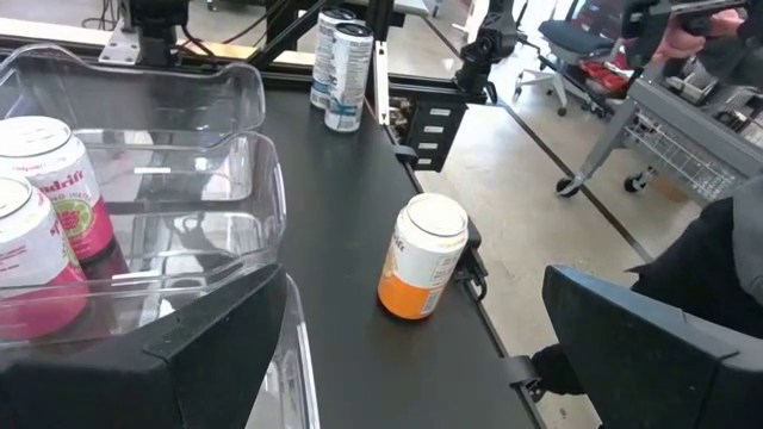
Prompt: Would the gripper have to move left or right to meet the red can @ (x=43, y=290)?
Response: Left.

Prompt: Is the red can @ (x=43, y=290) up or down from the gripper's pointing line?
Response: Down.

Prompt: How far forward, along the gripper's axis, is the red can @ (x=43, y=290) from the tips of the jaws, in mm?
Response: About 135 mm.

